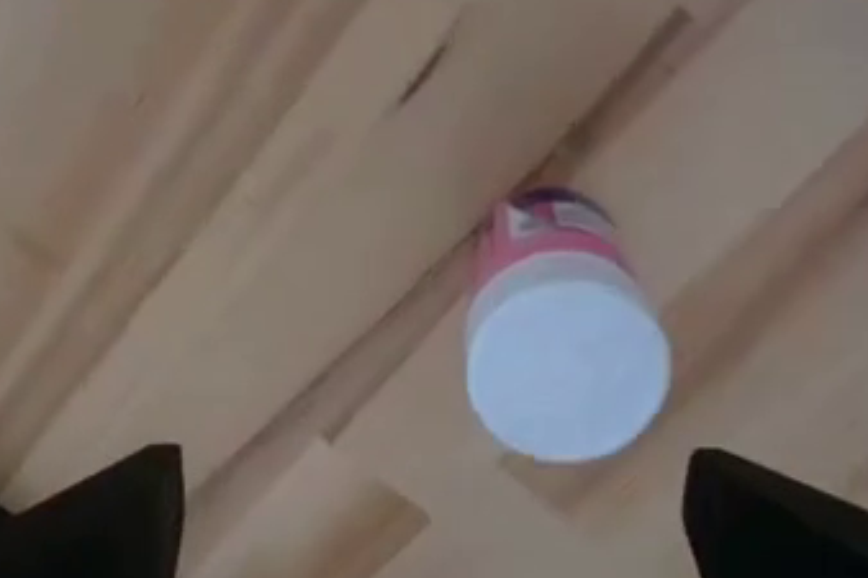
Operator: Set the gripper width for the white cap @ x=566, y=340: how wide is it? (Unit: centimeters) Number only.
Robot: 3.6
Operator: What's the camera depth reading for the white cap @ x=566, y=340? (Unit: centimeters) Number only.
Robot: 15.2
